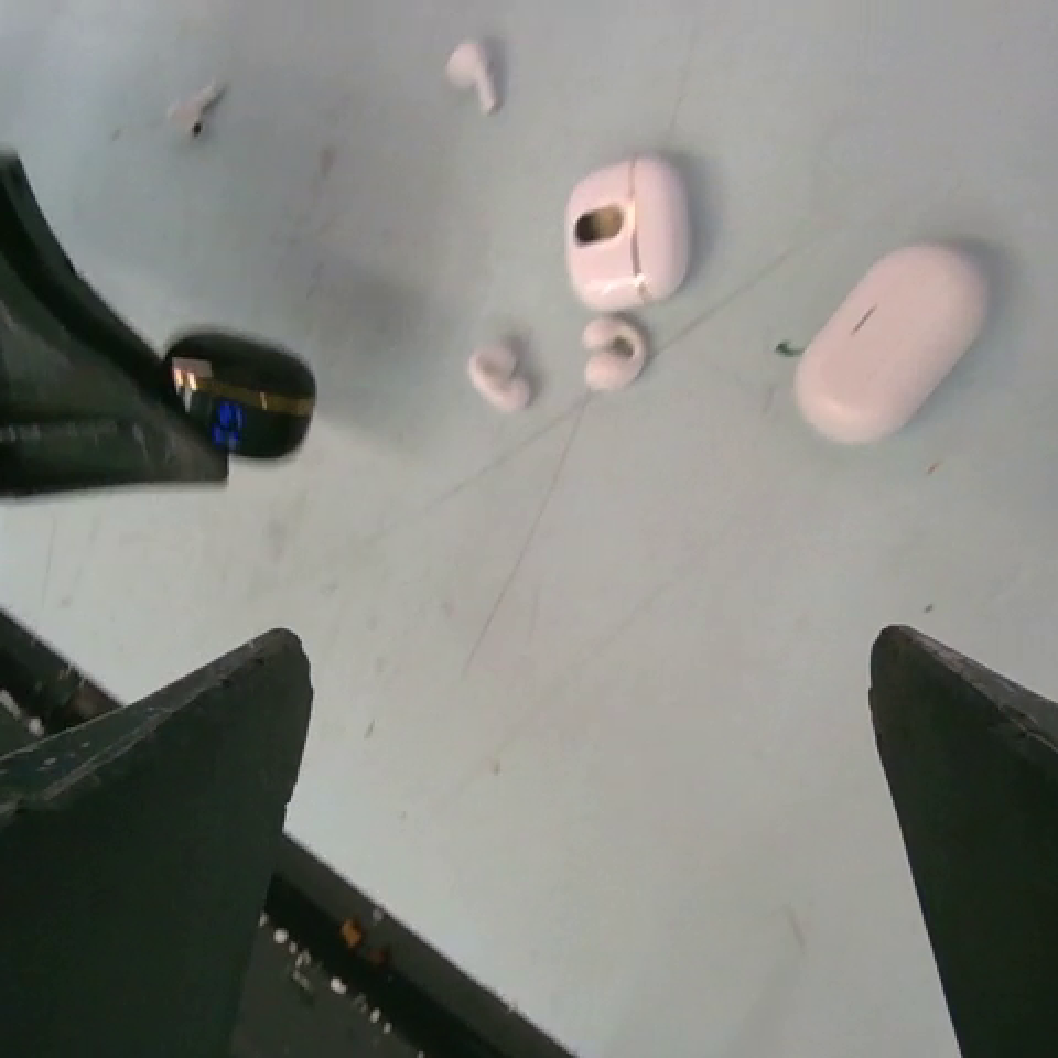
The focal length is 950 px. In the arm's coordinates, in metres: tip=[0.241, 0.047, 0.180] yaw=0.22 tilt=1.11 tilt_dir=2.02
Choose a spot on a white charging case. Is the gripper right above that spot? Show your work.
White charging case: at (631, 232)
Where the gripper would land: (819, 672)
Error right in the image ≈ -0.052 m
Error up in the image ≈ 0.152 m
Image right, in the arm's axes = (cos(yaw), sin(yaw)) = (cos(0.22), sin(0.22)) = (0.976, 0.218)
Image up, in the arm's axes = (-sin(yaw), cos(yaw)) = (-0.218, 0.976)
Move = error right × image right + error up × image up = -0.052 × (0.976, 0.218) + 0.152 × (-0.218, 0.976) = (-0.084, 0.137) m
Goal = tip + move = (0.241, 0.047) + (-0.084, 0.137) = (0.157, 0.184) m
Distance to move = √((-0.084)² + 0.137²) = 0.161 m
Lined up (within 0.02 m)? 0.161 ≥ 0.02, so no
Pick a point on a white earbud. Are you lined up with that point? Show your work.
White earbud: at (611, 336)
Where the gripper would land: (819, 672)
Error right in the image ≈ -0.067 m
Error up in the image ≈ 0.123 m
Image right, in the arm's axes = (cos(yaw), sin(yaw)) = (cos(0.22), sin(0.22)) = (0.976, 0.218)
Image up, in the arm's axes = (-sin(yaw), cos(yaw)) = (-0.218, 0.976)
Move = error right × image right + error up × image up = -0.067 × (0.976, 0.218) + 0.123 × (-0.218, 0.976) = (-0.092, 0.105) m
Goal = tip + move = (0.241, 0.047) + (-0.092, 0.105) = (0.149, 0.152) m
Distance to move = √((-0.092)² + 0.105²) = 0.140 m
Lined up (within 0.02 m)? 0.140 ≥ 0.02, so no
